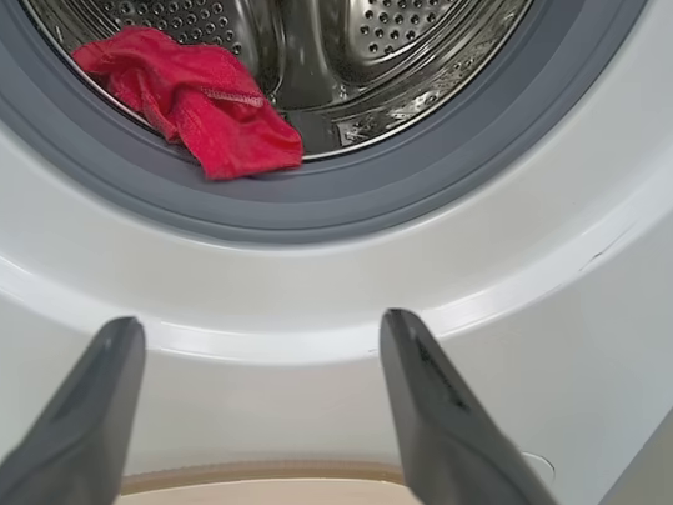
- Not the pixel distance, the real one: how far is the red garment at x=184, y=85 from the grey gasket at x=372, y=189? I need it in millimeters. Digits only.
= 128
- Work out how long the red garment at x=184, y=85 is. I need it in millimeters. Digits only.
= 125
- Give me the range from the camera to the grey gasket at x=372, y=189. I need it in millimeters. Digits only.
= 313
